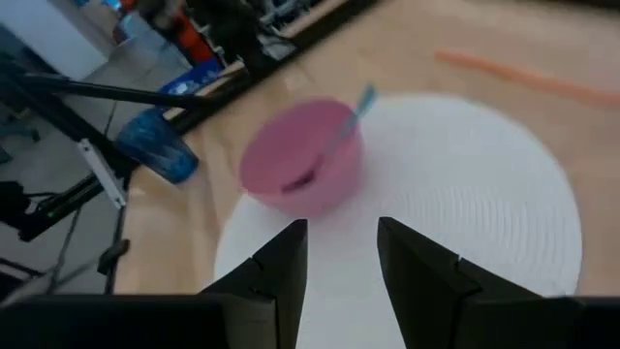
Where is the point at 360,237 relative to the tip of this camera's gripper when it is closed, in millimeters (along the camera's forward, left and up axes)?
(210, -40, -43)

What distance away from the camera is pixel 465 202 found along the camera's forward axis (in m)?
0.29

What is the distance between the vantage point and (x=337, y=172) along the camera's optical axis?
0.976 feet

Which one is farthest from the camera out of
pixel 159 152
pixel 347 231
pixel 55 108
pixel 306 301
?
pixel 55 108

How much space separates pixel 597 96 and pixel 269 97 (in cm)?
47.1

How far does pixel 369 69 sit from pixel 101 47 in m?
5.12

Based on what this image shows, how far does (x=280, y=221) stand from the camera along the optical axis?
0.38m

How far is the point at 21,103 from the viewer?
533mm

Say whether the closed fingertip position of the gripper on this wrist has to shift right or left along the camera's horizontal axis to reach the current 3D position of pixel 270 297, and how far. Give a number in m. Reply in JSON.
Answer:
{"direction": "left", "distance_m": 0.018}

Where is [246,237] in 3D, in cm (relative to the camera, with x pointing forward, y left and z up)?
(39.1, 8.2, -7.7)

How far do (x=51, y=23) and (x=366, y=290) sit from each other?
17.651ft

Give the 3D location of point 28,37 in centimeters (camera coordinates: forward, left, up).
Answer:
(395.4, 360.9, 176.8)

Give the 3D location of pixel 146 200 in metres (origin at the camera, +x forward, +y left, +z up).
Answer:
(0.567, 0.300, -0.044)

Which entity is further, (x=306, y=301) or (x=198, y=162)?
(x=198, y=162)

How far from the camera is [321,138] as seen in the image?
40.2cm

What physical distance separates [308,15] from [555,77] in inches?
21.77

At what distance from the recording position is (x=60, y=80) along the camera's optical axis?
0.54m

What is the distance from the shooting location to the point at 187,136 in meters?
0.66

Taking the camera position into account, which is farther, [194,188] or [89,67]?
[89,67]

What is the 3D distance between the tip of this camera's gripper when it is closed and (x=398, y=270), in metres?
0.03

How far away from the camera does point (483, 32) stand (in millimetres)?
434

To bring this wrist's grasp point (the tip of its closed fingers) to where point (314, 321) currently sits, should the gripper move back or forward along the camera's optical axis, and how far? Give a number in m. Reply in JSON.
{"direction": "forward", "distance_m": 0.177}

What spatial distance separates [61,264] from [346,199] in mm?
2734

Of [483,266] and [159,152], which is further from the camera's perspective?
[159,152]

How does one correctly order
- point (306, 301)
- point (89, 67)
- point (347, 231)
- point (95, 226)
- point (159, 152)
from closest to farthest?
point (306, 301)
point (347, 231)
point (159, 152)
point (95, 226)
point (89, 67)

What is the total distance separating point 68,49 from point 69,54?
0.06 m

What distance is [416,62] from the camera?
0.46m
